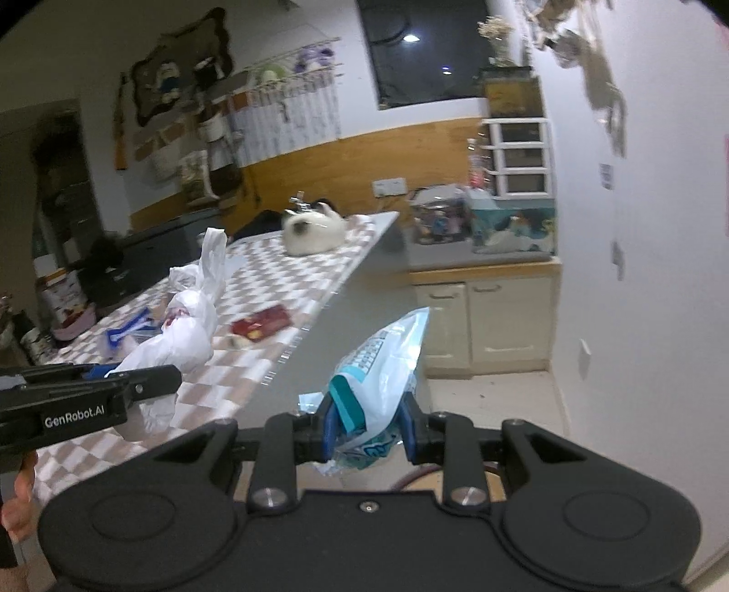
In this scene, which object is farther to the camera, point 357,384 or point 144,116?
point 144,116

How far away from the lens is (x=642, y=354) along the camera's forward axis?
502 millimetres

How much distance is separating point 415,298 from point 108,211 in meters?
2.445

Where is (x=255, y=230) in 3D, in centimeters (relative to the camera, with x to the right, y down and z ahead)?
(-55.1, -40.5, 151.9)

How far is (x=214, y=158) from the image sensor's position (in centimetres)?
178.9

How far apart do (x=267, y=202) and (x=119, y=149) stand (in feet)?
4.998

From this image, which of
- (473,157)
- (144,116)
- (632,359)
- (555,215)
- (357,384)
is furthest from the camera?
(144,116)

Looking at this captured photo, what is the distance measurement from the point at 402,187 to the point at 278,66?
3.261 ft

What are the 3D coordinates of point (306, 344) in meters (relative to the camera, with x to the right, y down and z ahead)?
(-0.090, 0.040, 0.466)

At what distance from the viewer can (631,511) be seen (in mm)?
40

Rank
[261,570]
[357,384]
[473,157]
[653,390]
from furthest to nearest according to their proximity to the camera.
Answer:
1. [473,157]
2. [653,390]
3. [357,384]
4. [261,570]

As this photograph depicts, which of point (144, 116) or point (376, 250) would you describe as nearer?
point (376, 250)

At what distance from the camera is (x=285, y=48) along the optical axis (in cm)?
140.3

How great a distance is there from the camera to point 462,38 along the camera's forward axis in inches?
50.34

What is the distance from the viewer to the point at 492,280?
46.90 inches

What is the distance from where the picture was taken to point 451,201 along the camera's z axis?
1.311m

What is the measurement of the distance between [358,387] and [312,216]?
2.457 feet

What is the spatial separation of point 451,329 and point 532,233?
492mm

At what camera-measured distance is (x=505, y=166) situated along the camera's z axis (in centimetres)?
102.9

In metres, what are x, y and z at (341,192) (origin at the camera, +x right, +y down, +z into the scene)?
(-0.159, -0.665, 1.753)

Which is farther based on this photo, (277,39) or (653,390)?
(277,39)

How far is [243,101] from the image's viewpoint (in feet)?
5.196

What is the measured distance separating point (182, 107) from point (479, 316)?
216.7 cm
